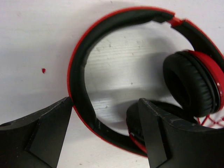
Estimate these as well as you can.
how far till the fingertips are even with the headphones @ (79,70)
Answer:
3.5 centimetres
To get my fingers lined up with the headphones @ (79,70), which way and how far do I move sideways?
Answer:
left by 3.1 centimetres
